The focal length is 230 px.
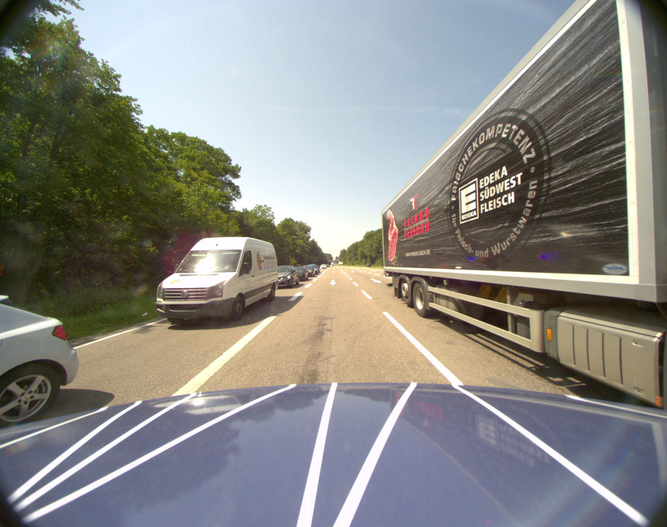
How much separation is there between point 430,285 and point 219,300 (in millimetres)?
5374

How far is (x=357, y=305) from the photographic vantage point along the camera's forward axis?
9203mm

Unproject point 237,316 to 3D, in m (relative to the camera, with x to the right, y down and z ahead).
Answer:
(-2.79, 1.43, 6.70)

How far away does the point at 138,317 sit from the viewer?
7596mm

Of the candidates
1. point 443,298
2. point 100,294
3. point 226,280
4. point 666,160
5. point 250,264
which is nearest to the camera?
point 666,160

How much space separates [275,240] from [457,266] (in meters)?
53.5

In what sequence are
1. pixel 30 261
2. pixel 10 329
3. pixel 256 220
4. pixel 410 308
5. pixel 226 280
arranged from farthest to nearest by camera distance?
pixel 256 220
pixel 30 261
pixel 410 308
pixel 226 280
pixel 10 329

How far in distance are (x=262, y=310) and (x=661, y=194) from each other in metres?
8.95

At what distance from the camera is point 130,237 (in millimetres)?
15011

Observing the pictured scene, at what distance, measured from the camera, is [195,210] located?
76.3 ft

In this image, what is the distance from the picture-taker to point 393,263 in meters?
8.55

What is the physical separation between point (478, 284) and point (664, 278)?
7.08ft

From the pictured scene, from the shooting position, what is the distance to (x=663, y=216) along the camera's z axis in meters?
1.59

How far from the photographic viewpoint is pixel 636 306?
5.76 feet

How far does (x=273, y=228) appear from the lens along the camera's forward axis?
181ft

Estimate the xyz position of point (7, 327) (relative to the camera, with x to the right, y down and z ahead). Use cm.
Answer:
(-341, 64, 244)

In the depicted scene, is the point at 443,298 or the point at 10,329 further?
the point at 443,298

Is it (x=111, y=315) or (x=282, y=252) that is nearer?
(x=111, y=315)

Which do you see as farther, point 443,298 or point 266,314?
point 266,314

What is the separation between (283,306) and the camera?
9.42 metres

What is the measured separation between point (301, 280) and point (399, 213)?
15194 millimetres

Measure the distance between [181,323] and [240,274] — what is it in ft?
6.33

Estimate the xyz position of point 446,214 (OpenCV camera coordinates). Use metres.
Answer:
(2.11, -0.97, 4.44)
